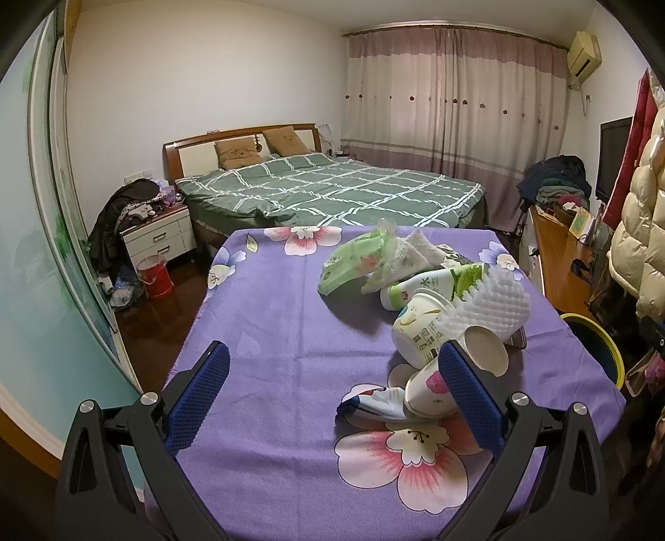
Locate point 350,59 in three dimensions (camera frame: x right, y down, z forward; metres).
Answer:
(0.299, -3.050, 2.675)

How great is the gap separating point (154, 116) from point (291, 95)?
5.296 feet

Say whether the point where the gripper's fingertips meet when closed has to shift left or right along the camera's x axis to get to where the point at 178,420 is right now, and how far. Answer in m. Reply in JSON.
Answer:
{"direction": "left", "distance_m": 0.048}

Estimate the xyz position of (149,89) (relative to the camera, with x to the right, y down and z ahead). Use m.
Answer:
(-1.534, -1.574, 1.321)

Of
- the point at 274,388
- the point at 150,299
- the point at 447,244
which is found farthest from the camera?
the point at 150,299

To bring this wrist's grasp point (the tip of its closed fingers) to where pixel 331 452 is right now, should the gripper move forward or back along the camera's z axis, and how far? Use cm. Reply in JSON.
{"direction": "forward", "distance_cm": 6.1}

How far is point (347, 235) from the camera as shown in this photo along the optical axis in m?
0.541

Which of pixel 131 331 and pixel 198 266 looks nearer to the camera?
pixel 131 331

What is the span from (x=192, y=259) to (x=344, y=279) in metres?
1.990

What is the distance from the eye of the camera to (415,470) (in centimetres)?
17.0

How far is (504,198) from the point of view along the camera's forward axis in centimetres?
232.7

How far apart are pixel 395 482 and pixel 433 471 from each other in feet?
0.121

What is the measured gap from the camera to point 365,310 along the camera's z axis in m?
0.364

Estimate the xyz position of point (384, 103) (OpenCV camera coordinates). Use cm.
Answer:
(71.4, -223.7, 277.2)

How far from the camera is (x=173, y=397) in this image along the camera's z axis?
0.068 metres

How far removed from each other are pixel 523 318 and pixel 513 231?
9.708 ft

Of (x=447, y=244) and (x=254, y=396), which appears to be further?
(x=447, y=244)

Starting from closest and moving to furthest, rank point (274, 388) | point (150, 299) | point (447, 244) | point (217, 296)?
point (274, 388) → point (217, 296) → point (447, 244) → point (150, 299)

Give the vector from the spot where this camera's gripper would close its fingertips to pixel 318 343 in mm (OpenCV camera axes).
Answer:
(-14, 52, 181)

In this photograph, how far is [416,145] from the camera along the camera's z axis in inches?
110.11

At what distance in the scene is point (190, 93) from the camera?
5.338 ft

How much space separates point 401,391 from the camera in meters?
0.229

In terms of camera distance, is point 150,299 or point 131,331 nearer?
point 131,331

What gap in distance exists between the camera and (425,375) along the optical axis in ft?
0.684

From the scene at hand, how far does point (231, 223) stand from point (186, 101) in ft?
4.747

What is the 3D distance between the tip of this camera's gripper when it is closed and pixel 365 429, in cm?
14.4

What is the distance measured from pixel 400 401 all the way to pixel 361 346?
0.098m
